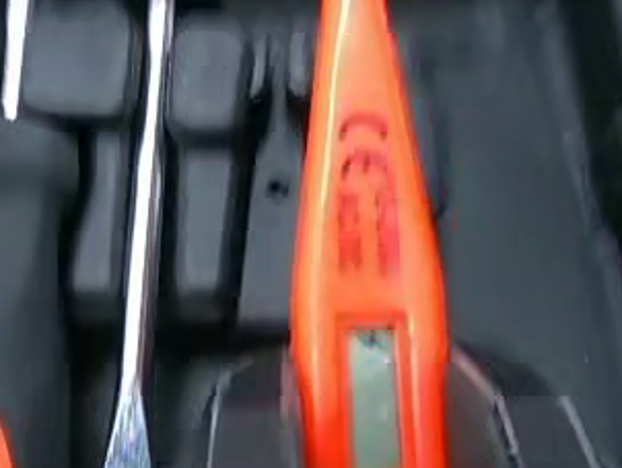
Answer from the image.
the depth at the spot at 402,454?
8.4 centimetres
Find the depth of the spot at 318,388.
8.7 centimetres
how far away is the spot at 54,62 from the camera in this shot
12.8 centimetres
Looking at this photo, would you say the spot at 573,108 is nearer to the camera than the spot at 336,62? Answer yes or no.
No
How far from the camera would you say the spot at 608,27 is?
13.7 centimetres
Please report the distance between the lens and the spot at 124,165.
12.4 centimetres
